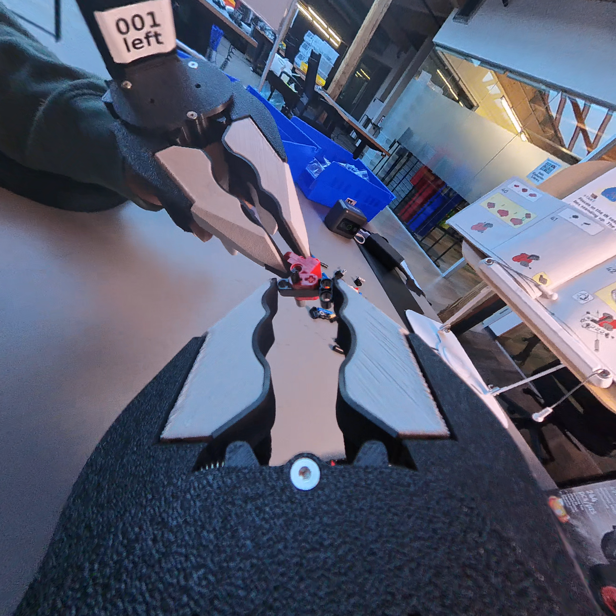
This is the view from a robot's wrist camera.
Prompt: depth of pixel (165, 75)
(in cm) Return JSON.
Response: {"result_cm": 16.2}

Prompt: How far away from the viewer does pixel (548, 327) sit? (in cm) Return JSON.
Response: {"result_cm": 34.5}

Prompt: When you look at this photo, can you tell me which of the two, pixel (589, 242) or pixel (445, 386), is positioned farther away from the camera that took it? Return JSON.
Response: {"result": "pixel (589, 242)"}

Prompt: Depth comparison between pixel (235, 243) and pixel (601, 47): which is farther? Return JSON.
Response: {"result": "pixel (601, 47)"}

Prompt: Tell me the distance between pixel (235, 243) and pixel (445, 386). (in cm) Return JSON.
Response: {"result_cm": 12.3}

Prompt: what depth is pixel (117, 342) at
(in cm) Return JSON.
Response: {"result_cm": 18.9}

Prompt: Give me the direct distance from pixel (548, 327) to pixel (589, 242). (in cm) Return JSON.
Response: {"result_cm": 13.1}

